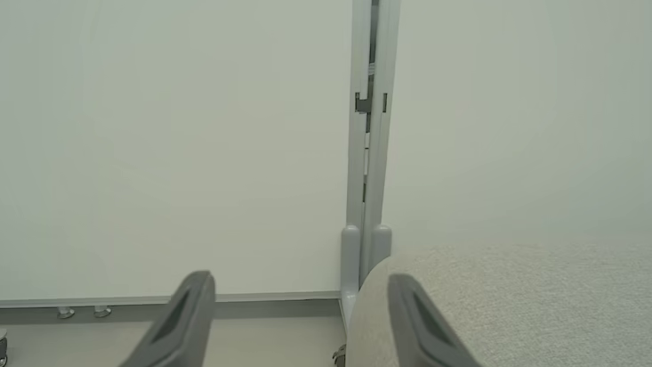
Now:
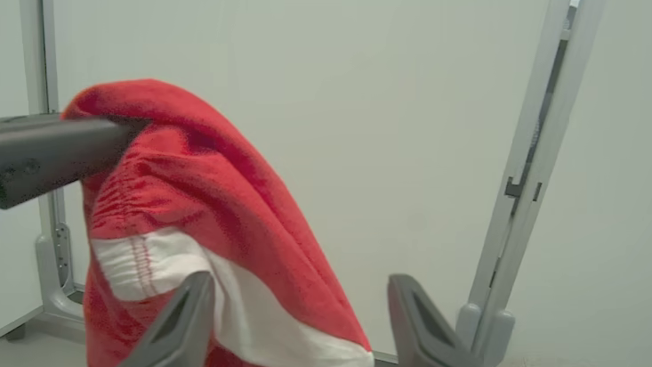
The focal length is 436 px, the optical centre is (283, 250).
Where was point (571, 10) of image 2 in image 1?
out of view
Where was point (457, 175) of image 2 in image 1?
[308, 101]
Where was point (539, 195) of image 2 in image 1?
[387, 106]
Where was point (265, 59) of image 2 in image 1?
[78, 9]
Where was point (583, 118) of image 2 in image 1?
[411, 21]
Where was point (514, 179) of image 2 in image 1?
[361, 94]
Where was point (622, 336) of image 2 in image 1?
[484, 223]
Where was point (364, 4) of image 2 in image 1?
out of view
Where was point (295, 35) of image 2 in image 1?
out of view
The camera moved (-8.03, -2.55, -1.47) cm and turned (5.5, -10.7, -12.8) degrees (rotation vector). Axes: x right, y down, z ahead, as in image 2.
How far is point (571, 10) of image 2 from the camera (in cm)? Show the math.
Match in image 1: out of view, so can't triangulate
Estimated depth ~ 69.6 cm
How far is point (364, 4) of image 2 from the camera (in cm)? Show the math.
Match in image 1: out of view, so can't triangulate
Estimated depth ~ 76.7 cm
